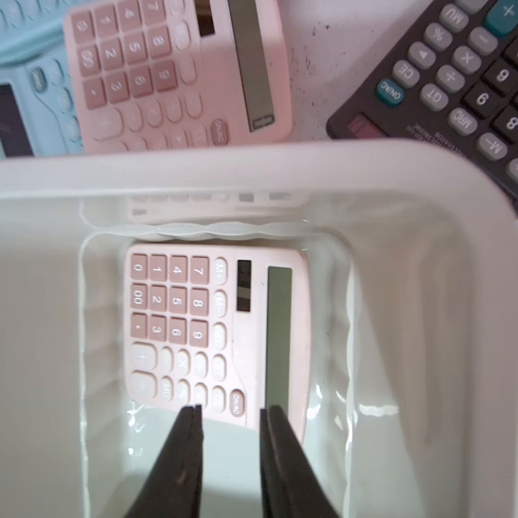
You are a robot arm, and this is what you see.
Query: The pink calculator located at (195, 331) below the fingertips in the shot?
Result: no
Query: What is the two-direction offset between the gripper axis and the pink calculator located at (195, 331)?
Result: left: 0.031 metres, down: 0.047 metres
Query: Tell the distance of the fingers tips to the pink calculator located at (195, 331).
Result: 0.114 metres
